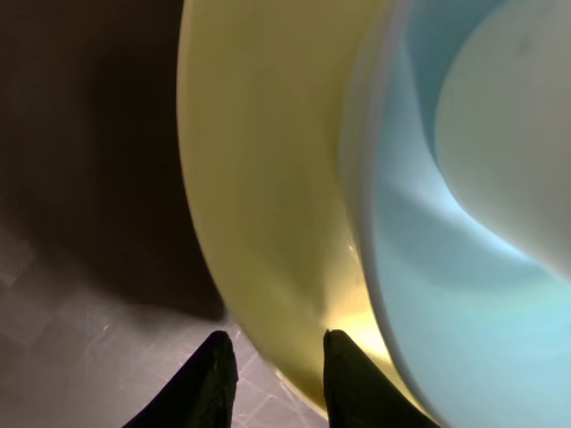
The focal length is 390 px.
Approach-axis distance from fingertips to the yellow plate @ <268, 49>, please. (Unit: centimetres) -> Something like 2.4 centimetres.
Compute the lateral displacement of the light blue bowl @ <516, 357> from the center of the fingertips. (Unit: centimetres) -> For the light blue bowl @ <516, 357>: 6.9 centimetres right.
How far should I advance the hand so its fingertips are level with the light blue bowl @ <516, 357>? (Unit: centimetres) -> Something like 0.8 centimetres.
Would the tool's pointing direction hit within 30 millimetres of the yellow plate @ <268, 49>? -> no
